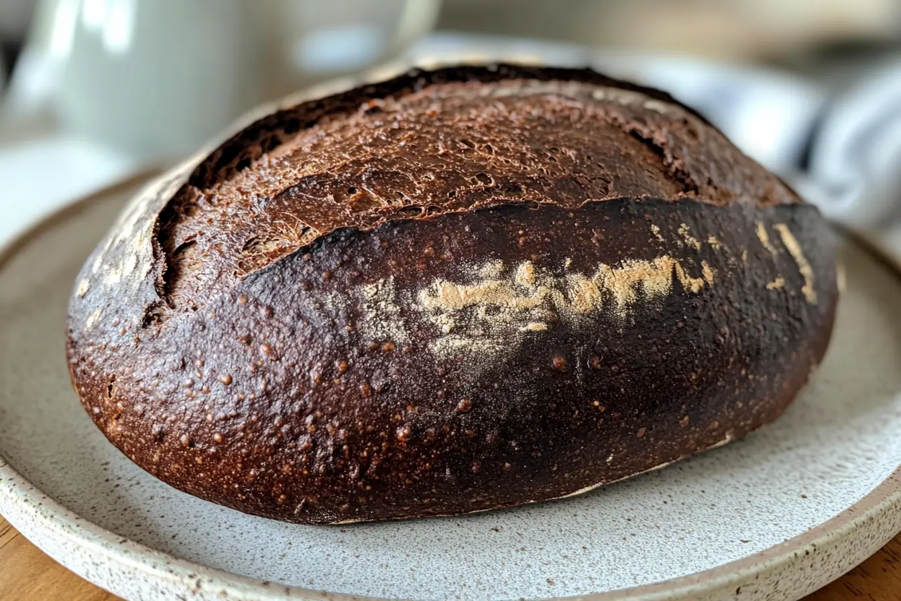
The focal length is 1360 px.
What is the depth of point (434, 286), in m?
0.378
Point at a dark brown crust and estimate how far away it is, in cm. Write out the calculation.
Pixel: (452, 343)
Edge pixels: (74, 381), (830, 306)
Apparent size = √((830 − 74)² + (381 − 306)²) = 760 px
Actual size ≈ 21.5 cm
Distance = focal length × actual size ÷ apparent size = 1360 × 21.5 ÷ 760 = 38.5 cm
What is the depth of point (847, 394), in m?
0.456
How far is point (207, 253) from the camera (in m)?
0.390
